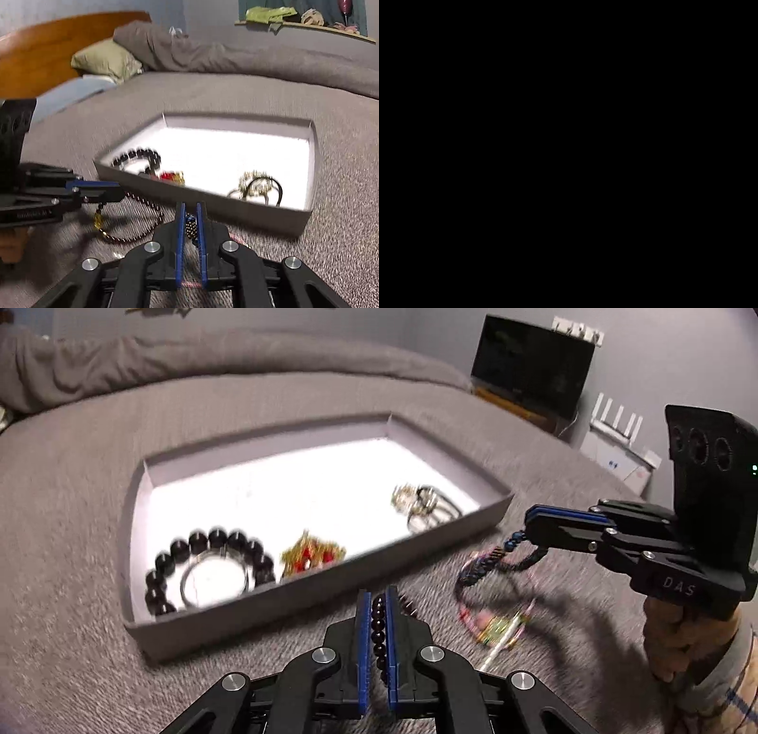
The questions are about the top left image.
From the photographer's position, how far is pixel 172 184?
194 millimetres

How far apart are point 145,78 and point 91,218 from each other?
94.6 centimetres

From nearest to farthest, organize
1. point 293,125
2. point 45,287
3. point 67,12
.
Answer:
point 45,287 → point 293,125 → point 67,12

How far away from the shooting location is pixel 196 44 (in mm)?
947

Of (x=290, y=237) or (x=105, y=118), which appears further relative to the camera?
(x=105, y=118)

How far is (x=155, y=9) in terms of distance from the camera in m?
1.679

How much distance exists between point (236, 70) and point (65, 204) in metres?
0.840

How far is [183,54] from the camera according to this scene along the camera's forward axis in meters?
0.962

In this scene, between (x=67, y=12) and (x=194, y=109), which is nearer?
(x=194, y=109)

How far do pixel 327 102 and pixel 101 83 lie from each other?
99.9cm

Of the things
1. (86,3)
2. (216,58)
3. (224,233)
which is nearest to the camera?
(224,233)

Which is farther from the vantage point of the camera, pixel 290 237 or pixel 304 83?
pixel 304 83

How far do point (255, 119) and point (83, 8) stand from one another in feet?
5.266

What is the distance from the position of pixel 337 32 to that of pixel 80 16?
2341mm

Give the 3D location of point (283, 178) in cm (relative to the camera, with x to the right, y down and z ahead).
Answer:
(11.2, 2.8, 21.9)

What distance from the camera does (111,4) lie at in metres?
1.263

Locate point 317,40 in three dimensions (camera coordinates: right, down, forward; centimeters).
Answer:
(133.8, -120.6, 151.1)

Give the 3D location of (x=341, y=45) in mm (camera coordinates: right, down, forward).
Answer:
(1567, -1139, 1384)

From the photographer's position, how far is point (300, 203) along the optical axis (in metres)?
0.179

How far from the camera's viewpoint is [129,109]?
568 millimetres

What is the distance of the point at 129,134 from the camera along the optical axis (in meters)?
0.346

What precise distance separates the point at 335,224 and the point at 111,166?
27.1 centimetres

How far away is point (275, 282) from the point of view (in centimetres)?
6.2
